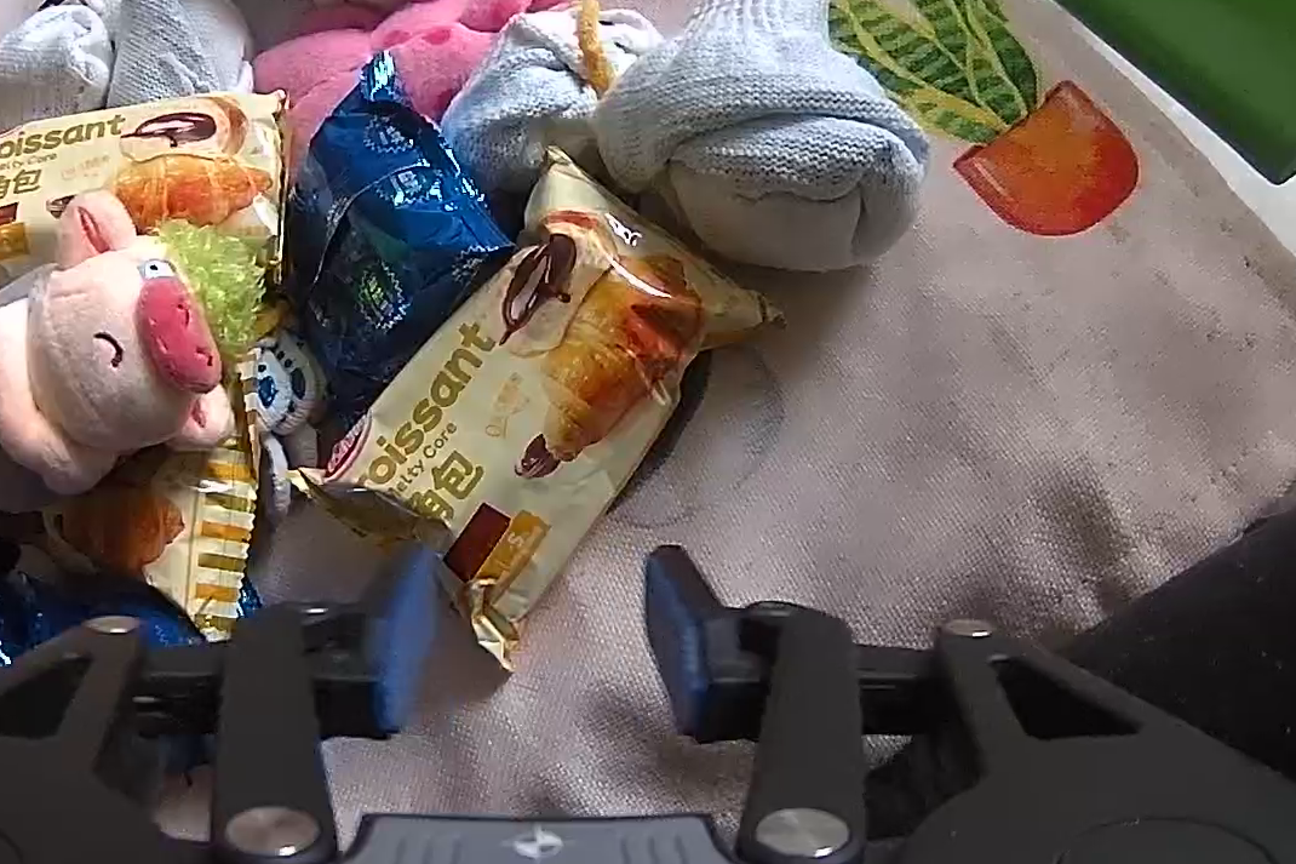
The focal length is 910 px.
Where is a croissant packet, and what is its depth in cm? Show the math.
Pixel: (516, 423)
Opposite edges: (436, 334), (629, 479)
Size in pixels = √((629 − 436)² + (479 − 334)²) = 241 px
True size ≈ 6.1 cm
Depth = focal length × true size / size in pixels = 910 × 6.1 / 241 = 23.0 cm
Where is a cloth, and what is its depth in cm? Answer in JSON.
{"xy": [766, 133], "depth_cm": 20.6}
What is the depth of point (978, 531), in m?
0.197
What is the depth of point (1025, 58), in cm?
24.6
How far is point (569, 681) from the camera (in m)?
0.222
